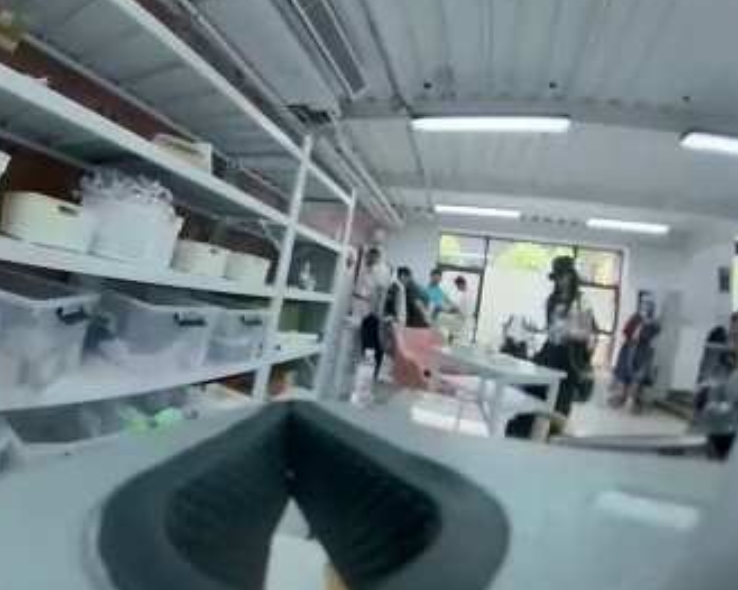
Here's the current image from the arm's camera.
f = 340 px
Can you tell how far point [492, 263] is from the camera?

5.83 metres

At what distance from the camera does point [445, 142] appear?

3.69 metres

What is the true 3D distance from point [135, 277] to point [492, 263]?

5.67 metres

